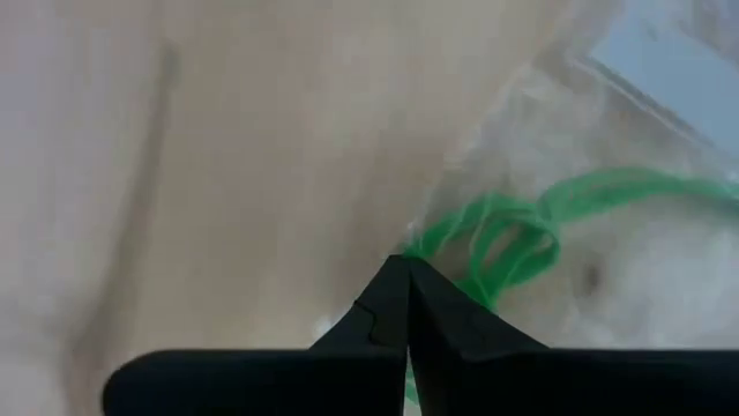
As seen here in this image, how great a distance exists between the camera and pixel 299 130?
10.9 cm

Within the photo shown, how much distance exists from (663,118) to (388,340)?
0.338ft

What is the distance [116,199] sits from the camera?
0.113 metres

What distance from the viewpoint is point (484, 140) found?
0.107 m

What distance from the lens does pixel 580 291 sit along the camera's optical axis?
110 mm

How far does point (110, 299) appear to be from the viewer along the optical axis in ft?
0.381

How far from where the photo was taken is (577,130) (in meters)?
0.106

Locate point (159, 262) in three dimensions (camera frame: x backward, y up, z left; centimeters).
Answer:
(-11.4, -1.6, 6.5)

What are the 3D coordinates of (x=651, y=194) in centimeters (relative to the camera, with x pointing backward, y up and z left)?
(-10.7, 0.5, -8.1)

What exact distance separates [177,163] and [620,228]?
132 mm

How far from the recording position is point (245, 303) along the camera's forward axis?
11.4cm

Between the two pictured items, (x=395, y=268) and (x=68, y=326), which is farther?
(x=68, y=326)

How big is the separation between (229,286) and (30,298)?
0.212ft

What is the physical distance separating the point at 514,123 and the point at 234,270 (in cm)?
9.3

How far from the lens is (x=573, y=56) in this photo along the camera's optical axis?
10.5 cm

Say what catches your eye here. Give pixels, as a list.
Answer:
- green rubber bands (508, 232)
